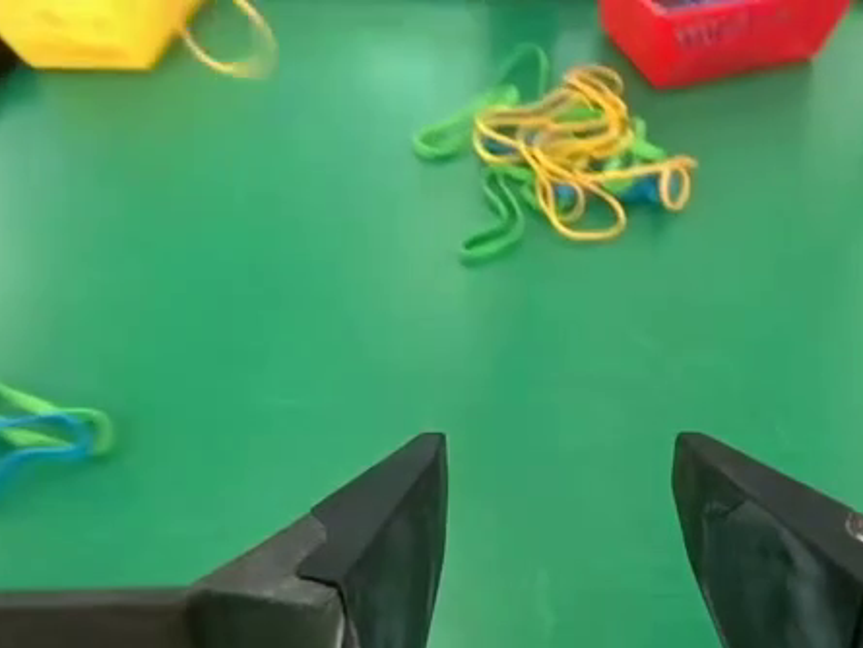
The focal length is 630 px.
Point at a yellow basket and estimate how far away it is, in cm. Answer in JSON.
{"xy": [111, 35], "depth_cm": 41.7}
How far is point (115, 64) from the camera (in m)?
0.438
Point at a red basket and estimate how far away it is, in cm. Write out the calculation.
Position in the image: (693, 39)
Edge pixels: (615, 43), (823, 43)
Span in the image = 823 - 615 = 208 px
True span ≈ 13.7 cm
Depth = focal length × true span / span in the image = 630 × 13.7 / 208 = 41.5 cm
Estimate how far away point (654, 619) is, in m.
0.215
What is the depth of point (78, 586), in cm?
22.6
